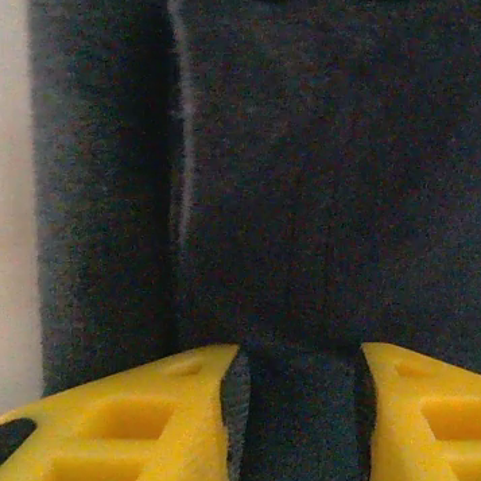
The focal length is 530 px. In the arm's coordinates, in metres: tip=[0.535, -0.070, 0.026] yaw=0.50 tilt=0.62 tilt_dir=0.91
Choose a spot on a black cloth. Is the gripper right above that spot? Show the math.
Black cloth: pixel (456, 155)
Spot straight below the gripper: (295, 365)
Offset right in the image ≈ 0.033 m
Offset up in the image ≈ 0.035 m
Image right, in the arm's axes = (cos(yaw), sin(yaw)) = (cos(0.50), sin(0.50)) = (0.878, 0.479)
Image up, in the arm's axes = (-sin(yaw), cos(yaw)) = (-0.479, 0.878)
Move = offset right · image right + offset up · image up = 0.033 · (0.878, 0.479) + 0.035 · (-0.479, 0.878) = (0.012, 0.047) m
Goal = tip + move = (0.535, -0.070) + (0.012, 0.047) = (0.547, -0.023) m
Distance to move = √(0.012² + 0.047²) = 0.049 m
Lined up (within 0.02 m)? 0.049 ≥ 0.02, so no
